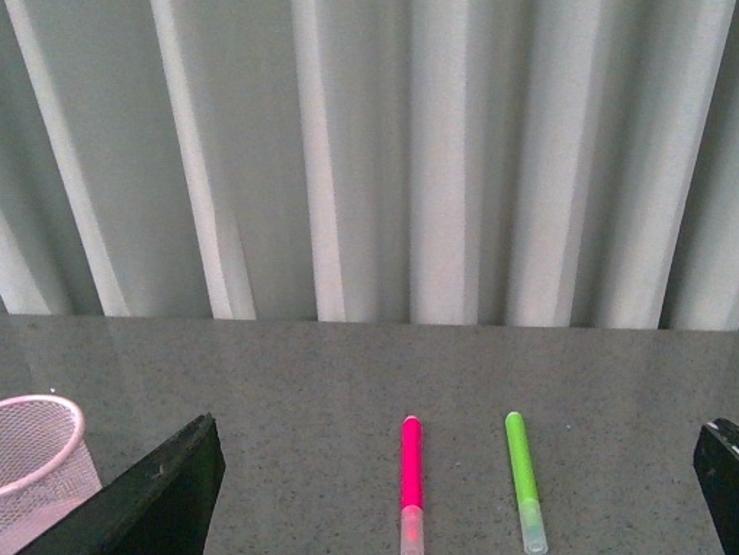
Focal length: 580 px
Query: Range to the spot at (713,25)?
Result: Around 47 centimetres.
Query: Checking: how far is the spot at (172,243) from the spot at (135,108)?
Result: Around 15 centimetres.
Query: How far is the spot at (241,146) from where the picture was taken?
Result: Around 60 centimetres.
